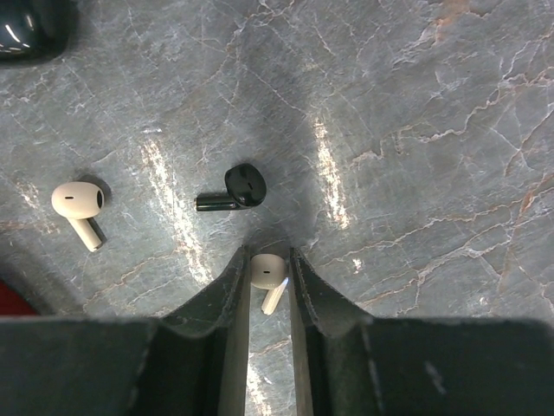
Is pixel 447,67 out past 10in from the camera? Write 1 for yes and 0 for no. 0
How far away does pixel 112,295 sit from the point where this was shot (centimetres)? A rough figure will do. 16cm
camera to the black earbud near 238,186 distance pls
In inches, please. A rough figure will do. 5in
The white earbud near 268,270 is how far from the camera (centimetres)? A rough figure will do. 15cm
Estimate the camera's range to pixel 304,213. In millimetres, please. 147mm
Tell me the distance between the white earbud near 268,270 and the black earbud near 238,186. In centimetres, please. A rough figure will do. 4cm
